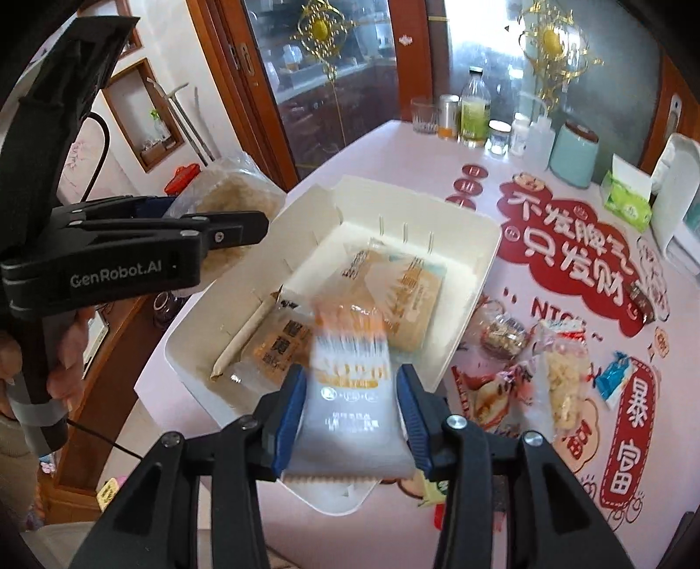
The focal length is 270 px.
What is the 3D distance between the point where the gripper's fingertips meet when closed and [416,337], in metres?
0.140

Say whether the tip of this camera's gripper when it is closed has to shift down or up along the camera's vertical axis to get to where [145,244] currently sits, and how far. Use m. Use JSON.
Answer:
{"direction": "up", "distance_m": 0.055}

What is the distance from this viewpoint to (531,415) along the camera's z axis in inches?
6.97

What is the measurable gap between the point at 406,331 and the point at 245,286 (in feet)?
0.629

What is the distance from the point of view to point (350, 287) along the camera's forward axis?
0.886ft

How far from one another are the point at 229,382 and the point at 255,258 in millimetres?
147

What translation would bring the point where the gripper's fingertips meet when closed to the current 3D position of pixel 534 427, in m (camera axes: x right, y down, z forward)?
(0.156, 0.072, 0.042)

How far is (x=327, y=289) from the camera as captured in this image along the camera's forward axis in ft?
0.935

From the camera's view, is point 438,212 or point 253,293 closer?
point 438,212

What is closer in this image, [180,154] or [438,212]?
[438,212]

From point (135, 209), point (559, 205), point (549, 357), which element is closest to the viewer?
point (135, 209)

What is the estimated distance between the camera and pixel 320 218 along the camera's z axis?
36.4 cm

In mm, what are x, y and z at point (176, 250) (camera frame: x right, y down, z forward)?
(-58, -17, 74)

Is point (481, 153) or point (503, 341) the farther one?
point (481, 153)

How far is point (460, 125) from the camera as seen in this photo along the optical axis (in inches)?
19.52

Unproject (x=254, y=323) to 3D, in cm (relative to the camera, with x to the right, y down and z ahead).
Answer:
(-10.4, 2.4, 27.5)

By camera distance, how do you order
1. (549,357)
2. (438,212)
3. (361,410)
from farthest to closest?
(438,212) → (549,357) → (361,410)

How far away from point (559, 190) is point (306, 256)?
1.732 feet

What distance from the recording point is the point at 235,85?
29.23 inches

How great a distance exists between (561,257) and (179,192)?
1.366 metres

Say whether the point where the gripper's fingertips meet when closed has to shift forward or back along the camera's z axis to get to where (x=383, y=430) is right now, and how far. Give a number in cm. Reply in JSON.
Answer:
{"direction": "back", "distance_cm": 3.2}

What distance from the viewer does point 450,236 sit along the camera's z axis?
30.4 centimetres

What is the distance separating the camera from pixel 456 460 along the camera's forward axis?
0.061 meters

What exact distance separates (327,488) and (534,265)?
0.372 metres

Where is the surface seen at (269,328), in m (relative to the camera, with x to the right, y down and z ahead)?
(-0.086, 0.029, 0.272)

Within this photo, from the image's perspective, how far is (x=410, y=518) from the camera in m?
0.187

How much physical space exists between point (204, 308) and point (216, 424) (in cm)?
13.8
